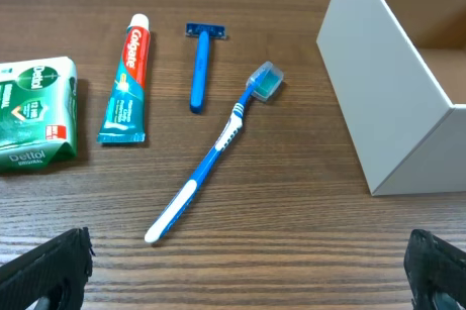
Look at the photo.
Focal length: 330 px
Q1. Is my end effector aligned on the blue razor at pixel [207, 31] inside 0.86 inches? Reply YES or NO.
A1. NO

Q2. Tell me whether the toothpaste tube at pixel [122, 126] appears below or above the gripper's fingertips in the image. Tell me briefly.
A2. In the image, the toothpaste tube at pixel [122, 126] is above the gripper's fingertips.

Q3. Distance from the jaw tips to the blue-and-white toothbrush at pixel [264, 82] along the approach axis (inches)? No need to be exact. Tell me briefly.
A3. 9 inches more.

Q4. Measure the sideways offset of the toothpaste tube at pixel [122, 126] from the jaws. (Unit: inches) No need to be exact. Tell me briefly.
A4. 4 inches to the left, approximately.

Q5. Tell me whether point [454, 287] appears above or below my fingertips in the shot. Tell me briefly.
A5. In the shot, point [454, 287] is below the fingertips.

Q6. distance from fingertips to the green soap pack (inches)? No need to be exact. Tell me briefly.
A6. Roughly 8 inches.

